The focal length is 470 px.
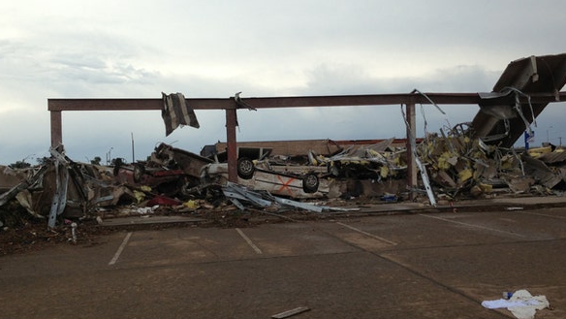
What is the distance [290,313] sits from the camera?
4725mm

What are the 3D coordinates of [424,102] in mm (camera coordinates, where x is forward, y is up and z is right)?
(15479, 1867, 4607)

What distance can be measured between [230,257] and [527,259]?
4550 millimetres

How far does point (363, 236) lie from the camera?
31.4 ft

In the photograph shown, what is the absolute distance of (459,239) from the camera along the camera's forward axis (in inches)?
345

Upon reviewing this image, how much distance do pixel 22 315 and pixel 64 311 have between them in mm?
408

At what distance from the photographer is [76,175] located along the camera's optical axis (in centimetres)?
1162

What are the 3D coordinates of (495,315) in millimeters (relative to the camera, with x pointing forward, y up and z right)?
(4535, -1501, 2045)

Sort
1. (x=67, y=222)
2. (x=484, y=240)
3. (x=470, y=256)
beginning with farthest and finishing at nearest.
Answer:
(x=67, y=222)
(x=484, y=240)
(x=470, y=256)

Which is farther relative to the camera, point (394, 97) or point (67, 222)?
point (394, 97)

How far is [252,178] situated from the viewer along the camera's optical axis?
1592 cm

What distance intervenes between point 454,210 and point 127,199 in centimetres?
1031

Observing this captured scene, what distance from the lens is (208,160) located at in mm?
17177

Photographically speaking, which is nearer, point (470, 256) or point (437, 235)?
point (470, 256)

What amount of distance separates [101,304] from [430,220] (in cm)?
851

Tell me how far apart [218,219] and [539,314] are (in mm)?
8547

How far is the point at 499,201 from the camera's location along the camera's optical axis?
1463cm

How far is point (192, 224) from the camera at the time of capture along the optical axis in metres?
11.7

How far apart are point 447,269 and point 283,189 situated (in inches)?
395

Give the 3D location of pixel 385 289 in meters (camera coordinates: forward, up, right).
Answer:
(5.55, -1.53, 1.20)

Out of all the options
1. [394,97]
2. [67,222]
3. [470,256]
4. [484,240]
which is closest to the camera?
[470,256]

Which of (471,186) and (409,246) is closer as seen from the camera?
(409,246)

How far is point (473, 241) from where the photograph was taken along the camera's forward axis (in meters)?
8.51
